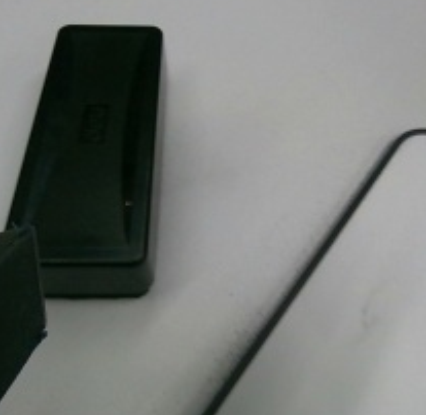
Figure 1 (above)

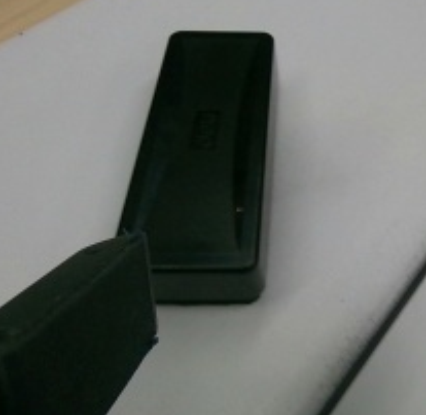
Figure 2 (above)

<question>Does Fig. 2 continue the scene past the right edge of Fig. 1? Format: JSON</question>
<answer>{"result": "no"}</answer>
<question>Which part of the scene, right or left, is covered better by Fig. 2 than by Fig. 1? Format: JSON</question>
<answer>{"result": "left"}</answer>
